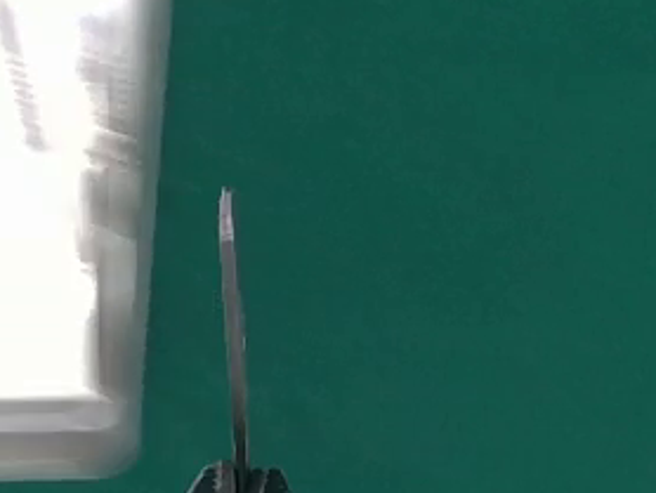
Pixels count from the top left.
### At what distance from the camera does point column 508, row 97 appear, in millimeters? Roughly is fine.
323 millimetres.

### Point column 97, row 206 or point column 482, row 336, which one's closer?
Point column 97, row 206.

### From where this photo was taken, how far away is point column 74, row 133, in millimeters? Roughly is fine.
283 millimetres.

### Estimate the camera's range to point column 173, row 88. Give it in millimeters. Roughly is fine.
289 millimetres.

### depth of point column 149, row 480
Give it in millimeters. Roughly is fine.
328 millimetres.

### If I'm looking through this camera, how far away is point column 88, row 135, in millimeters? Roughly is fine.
285 millimetres.

